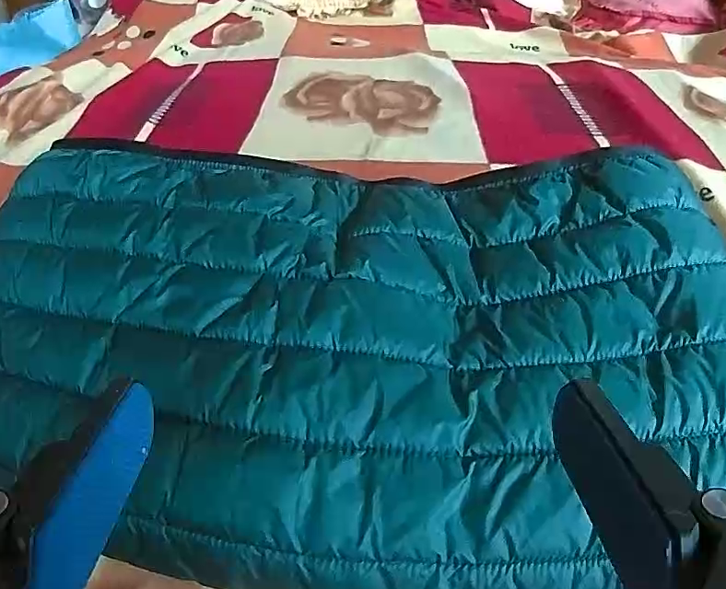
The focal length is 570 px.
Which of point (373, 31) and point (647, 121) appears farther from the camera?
point (373, 31)

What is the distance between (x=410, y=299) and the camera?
266mm

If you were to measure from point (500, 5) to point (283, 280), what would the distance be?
3.314ft

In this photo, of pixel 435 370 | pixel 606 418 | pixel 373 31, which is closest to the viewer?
pixel 606 418

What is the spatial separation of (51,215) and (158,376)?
146 millimetres

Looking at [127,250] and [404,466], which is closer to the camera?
[404,466]

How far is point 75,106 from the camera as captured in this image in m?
0.71

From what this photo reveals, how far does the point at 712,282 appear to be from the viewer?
0.25 m

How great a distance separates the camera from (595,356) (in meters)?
0.24

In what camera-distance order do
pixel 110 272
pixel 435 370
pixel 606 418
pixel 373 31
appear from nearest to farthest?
pixel 606 418 < pixel 435 370 < pixel 110 272 < pixel 373 31

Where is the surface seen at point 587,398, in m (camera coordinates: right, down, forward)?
(0.042, 0.020, 0.101)

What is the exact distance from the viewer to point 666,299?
0.25 metres

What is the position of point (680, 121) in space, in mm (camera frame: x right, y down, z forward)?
(381, -195, 581)

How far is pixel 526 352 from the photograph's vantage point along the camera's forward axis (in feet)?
0.80

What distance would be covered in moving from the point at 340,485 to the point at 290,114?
1.687 ft

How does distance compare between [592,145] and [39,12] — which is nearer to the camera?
[592,145]

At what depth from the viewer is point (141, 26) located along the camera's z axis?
3.325 ft

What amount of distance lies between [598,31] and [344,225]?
0.90m

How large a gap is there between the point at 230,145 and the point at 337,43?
0.43m

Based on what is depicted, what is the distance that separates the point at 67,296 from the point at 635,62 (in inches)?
32.62

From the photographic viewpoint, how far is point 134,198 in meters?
0.31

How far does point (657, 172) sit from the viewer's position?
30.5cm

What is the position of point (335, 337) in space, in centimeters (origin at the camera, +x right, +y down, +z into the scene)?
(-1.1, 1.8, 24.3)
